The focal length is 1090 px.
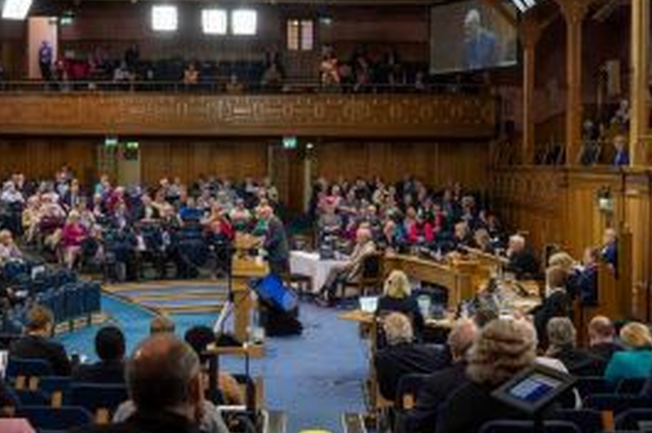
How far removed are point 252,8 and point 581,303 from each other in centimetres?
1857

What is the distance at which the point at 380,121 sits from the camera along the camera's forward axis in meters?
28.8

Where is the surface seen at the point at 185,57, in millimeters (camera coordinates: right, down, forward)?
(-4176, -4723, 32204)

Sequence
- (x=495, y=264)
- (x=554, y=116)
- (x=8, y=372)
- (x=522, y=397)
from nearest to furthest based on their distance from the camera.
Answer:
1. (x=522, y=397)
2. (x=8, y=372)
3. (x=495, y=264)
4. (x=554, y=116)

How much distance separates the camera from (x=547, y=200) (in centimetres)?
2190

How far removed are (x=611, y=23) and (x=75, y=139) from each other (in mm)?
14651

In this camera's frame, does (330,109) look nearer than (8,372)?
No

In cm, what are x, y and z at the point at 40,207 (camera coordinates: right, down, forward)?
(-588, -18, 2228)

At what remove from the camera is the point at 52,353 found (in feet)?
29.0

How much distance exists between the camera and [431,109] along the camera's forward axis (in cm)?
2882

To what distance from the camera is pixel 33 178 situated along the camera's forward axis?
30.1 m

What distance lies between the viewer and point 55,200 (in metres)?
22.8

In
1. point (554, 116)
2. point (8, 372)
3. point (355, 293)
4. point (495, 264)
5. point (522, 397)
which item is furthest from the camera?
point (554, 116)

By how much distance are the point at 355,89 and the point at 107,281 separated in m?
10.3

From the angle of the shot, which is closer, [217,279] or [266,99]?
[217,279]

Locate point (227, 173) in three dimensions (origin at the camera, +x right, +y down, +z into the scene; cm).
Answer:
(-277, -121, 3055)

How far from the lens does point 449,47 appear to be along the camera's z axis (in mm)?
28173

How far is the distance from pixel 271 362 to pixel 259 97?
15714 mm

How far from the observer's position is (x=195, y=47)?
3230 cm

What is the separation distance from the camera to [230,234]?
22.1m

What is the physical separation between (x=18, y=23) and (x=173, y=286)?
14.4 meters

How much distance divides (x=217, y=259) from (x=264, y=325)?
6196 mm

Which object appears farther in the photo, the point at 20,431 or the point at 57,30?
the point at 57,30
